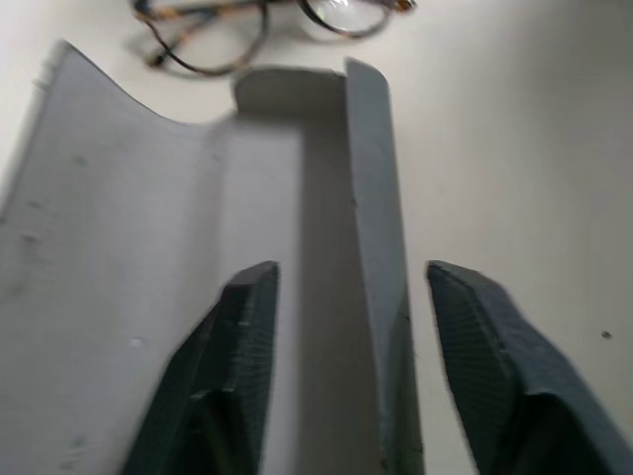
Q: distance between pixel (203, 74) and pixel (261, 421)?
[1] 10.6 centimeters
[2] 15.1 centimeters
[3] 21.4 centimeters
2
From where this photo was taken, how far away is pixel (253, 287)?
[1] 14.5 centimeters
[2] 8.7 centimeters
2
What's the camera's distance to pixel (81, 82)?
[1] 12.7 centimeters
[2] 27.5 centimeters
1
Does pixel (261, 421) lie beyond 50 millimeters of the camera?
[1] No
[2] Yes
2
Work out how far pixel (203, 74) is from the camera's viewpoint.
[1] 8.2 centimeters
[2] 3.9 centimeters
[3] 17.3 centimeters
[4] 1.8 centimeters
3
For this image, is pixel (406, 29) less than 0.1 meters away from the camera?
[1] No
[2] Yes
1
